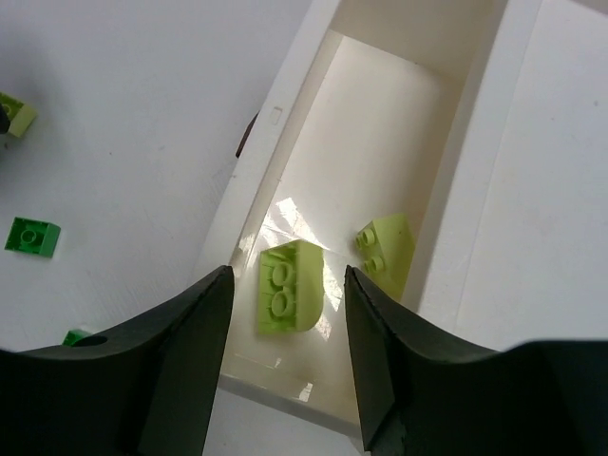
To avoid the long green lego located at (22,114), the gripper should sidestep right.
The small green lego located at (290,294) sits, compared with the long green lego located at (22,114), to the right in the photo.
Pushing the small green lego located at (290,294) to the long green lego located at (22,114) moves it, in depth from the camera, farther
